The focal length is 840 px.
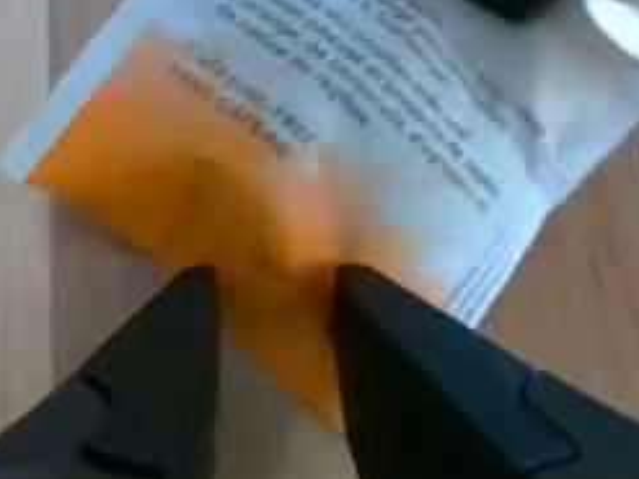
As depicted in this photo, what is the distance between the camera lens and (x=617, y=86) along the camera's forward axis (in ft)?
0.359

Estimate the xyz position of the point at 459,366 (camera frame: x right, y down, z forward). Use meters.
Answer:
(0.012, 0.011, 0.079)

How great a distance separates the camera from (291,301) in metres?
0.100

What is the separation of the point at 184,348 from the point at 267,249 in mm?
23

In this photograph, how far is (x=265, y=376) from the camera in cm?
9.8

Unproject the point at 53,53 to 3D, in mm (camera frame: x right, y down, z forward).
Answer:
(-34, -24, 101)

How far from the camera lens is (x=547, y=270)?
0.348ft

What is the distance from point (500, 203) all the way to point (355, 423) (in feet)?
0.103

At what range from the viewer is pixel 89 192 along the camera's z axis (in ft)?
0.322

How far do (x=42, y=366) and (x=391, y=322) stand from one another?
39 millimetres

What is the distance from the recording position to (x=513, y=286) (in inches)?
4.13

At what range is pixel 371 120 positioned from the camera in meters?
0.101

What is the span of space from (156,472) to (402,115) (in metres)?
0.057

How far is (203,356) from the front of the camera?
80mm

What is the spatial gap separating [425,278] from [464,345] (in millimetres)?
19

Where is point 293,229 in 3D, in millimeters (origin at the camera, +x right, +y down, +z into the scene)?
(-3, -1, 100)

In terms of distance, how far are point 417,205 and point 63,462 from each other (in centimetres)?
5.7

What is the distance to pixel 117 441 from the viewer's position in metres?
0.062
